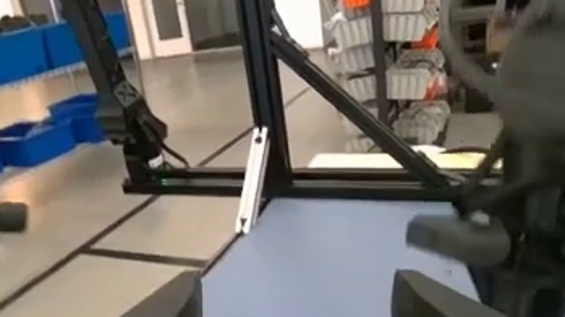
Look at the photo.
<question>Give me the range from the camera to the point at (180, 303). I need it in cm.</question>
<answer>Roughly 8.4 centimetres.</answer>
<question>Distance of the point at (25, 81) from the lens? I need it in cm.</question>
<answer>280.3 centimetres.</answer>
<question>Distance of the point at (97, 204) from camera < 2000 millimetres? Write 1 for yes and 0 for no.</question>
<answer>0</answer>
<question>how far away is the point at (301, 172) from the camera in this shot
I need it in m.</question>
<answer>Maybe 0.754 metres.</answer>
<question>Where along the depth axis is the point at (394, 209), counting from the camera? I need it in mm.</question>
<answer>Approximately 639 millimetres.</answer>
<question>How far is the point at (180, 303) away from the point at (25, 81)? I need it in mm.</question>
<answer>About 3089 millimetres, straight-line.</answer>
